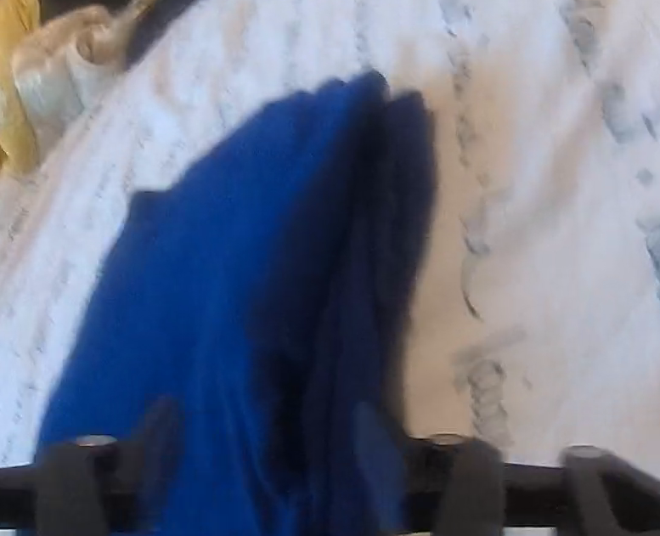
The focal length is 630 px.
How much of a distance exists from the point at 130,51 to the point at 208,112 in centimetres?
42.4

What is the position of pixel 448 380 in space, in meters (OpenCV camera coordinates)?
(0.039, 0.037, 0.205)

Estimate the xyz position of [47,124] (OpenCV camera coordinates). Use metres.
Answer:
(-0.428, -0.221, 0.886)

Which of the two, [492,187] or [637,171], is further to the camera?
[492,187]

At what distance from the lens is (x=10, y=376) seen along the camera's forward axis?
501mm

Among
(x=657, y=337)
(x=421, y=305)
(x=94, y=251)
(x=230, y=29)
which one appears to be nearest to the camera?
(x=657, y=337)

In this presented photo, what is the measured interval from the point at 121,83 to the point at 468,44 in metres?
0.60

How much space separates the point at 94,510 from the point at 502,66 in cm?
25.3

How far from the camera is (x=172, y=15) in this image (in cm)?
77.1

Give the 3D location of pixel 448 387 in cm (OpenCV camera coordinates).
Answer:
(3.9, 3.9, 20.3)

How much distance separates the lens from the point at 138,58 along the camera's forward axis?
0.80 meters

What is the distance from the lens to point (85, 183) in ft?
2.08

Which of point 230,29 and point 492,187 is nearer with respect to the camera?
point 492,187

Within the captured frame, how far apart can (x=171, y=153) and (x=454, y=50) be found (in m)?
0.27

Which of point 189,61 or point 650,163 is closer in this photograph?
point 650,163

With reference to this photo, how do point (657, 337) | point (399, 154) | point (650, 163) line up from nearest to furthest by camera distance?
point (657, 337), point (650, 163), point (399, 154)

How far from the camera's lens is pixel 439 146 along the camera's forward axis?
26.9 centimetres

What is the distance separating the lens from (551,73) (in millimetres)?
242

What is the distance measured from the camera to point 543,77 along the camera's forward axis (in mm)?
245

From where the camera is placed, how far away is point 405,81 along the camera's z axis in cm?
31.5

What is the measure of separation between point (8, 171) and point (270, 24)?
0.57 metres

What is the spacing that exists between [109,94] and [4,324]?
361 millimetres

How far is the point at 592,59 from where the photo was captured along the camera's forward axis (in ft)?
0.75
